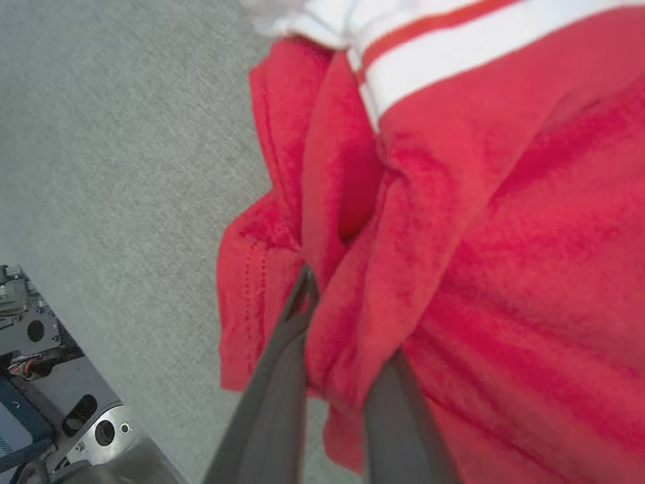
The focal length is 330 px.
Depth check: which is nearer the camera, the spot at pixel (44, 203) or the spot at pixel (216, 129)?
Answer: the spot at pixel (216, 129)
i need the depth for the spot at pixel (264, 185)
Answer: approx. 12.3 cm
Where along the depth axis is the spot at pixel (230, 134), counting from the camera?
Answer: approx. 12.8 cm
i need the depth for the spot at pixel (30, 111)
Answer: approx. 16.1 cm
